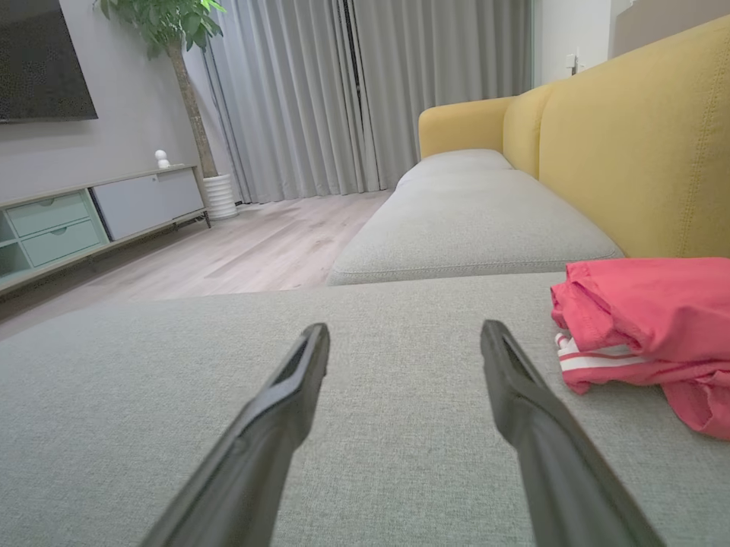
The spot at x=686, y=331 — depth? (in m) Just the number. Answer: 0.207
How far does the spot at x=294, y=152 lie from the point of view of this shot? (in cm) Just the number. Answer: 391.0
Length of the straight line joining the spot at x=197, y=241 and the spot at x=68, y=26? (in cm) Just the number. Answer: 150.6
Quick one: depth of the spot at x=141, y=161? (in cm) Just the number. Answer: 298.6
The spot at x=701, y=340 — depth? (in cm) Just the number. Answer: 20.2
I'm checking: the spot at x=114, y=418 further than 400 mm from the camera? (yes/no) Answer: No.
